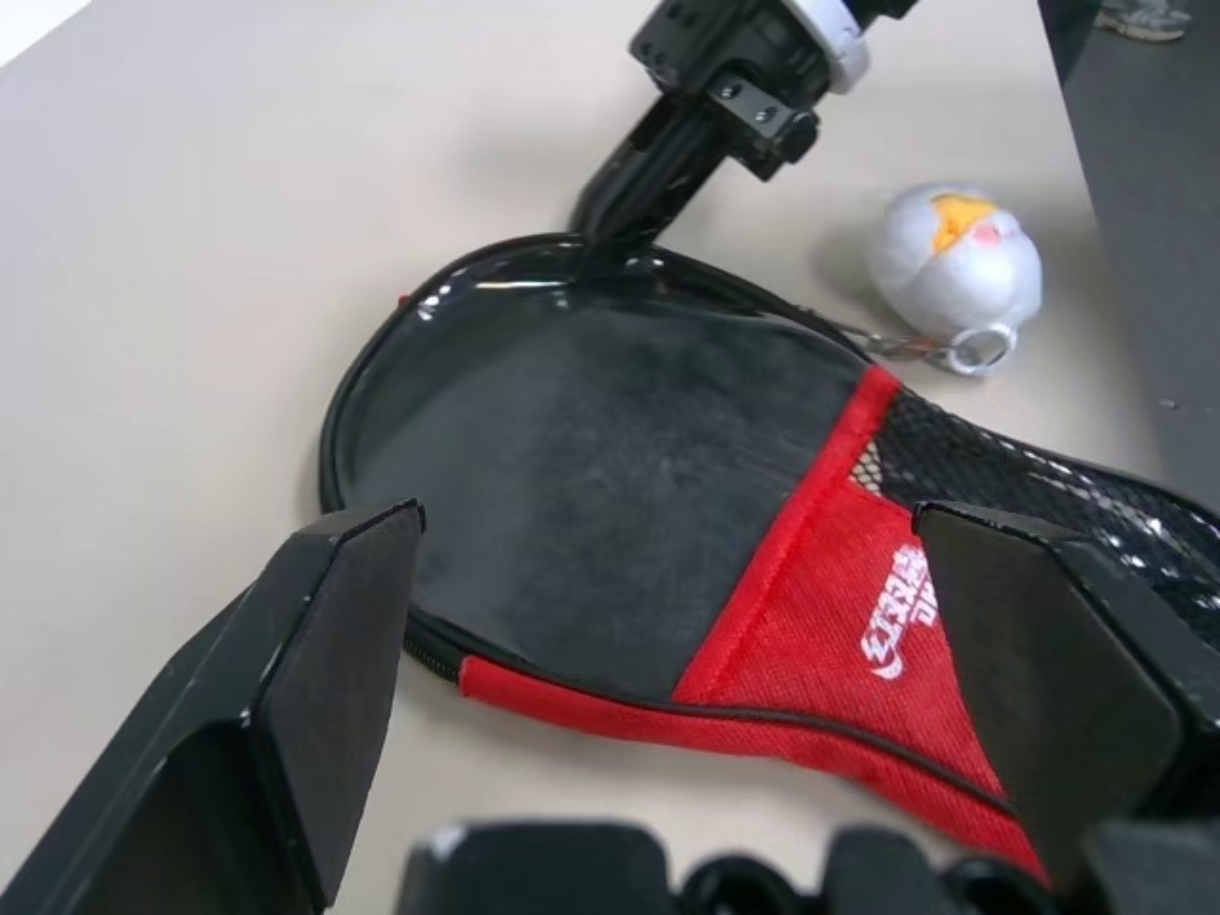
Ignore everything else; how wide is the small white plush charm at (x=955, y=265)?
6.3 centimeters
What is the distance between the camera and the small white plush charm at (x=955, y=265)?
25.1 centimeters
